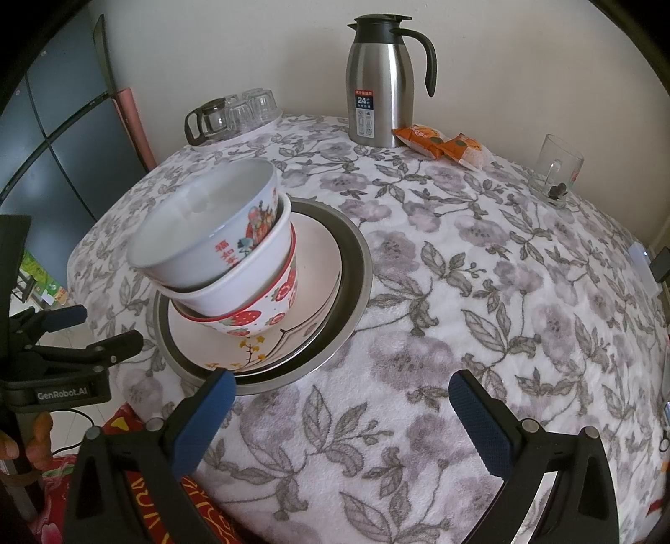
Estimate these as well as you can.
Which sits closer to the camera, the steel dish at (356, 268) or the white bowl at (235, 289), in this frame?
white bowl

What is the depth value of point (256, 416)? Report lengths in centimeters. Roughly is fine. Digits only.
19

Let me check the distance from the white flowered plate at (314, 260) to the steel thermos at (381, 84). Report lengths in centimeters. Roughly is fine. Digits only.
35

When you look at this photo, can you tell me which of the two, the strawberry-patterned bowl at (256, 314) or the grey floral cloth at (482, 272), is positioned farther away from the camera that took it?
grey floral cloth

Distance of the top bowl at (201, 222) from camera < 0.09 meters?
No

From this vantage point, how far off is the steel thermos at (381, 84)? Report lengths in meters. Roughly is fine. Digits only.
0.33

